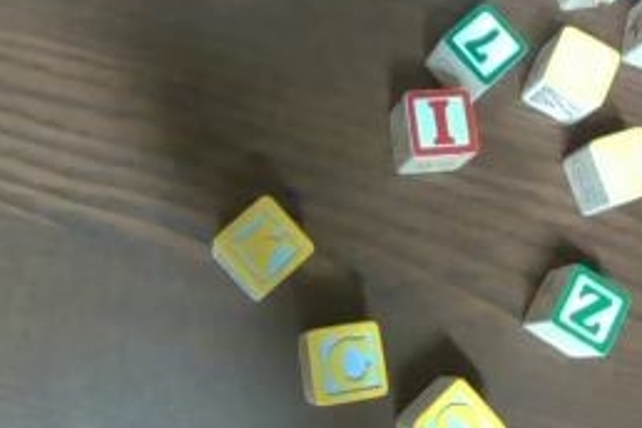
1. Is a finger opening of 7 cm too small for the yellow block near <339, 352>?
No
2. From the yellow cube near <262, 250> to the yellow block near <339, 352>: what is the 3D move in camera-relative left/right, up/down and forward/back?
3.1 cm to the right, 4.1 cm down, 0.2 cm back
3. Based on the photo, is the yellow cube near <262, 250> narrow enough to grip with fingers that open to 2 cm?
No
